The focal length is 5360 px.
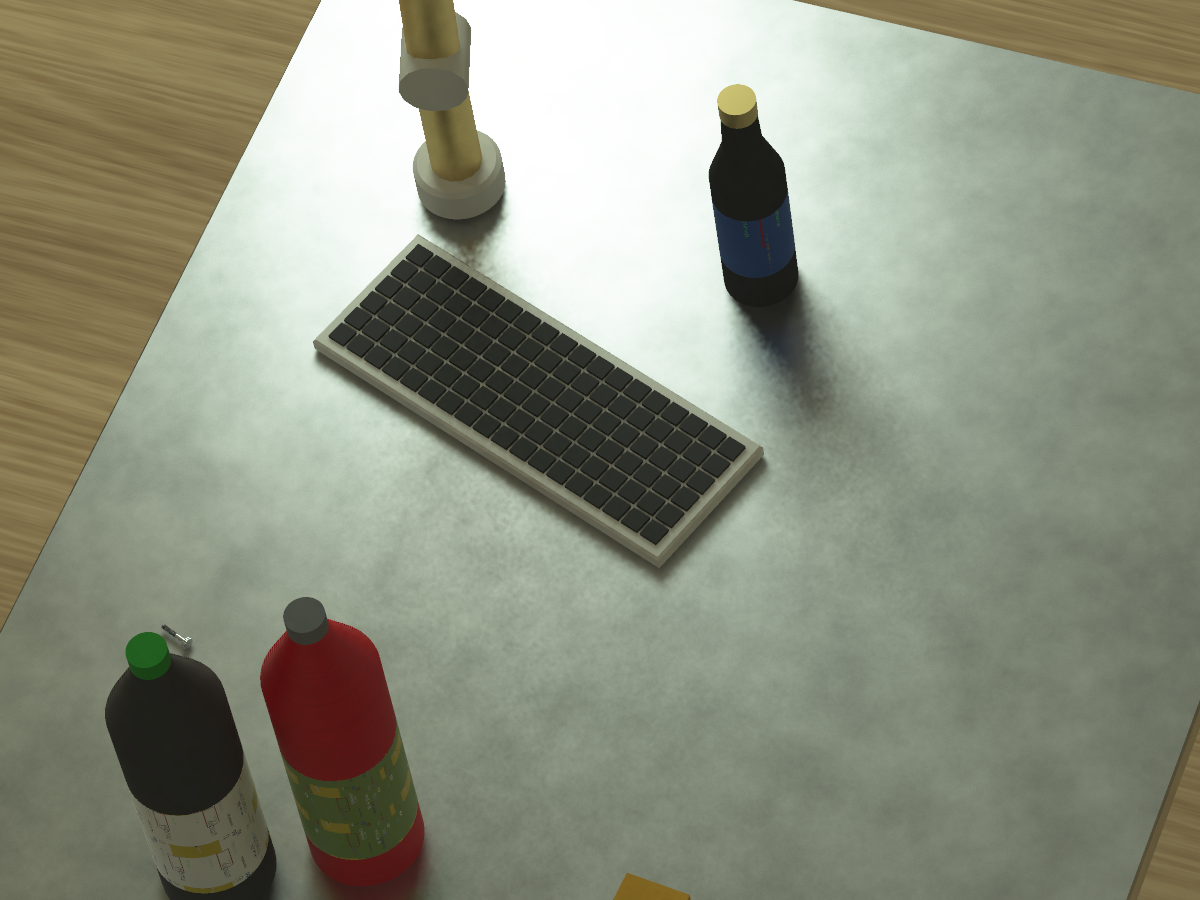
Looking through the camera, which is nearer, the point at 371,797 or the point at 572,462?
the point at 371,797

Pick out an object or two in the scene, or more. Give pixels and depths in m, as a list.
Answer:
- keyboard (539, 400): 4.223 m

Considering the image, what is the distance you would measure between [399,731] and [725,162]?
21.22 inches

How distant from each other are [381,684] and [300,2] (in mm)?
1817

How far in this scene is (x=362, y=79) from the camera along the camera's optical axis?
444.5 cm

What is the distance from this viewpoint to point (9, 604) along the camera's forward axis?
5.16m

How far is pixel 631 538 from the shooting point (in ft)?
13.60

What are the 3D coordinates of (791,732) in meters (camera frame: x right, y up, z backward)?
(0.144, -0.213, -4.048)

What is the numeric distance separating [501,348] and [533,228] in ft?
0.43

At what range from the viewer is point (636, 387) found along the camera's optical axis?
4220 millimetres

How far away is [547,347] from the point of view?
425.5cm

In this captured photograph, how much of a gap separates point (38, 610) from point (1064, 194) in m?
0.88

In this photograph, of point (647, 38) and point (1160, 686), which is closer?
point (1160, 686)

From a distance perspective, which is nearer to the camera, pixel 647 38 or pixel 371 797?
pixel 371 797

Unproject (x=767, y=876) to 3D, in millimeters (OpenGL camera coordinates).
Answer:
(124, -316, -3980)

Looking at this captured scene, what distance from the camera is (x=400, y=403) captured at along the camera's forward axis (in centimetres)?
425.7

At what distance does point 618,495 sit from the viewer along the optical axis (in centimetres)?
416.8

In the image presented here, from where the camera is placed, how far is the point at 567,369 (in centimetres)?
423.7
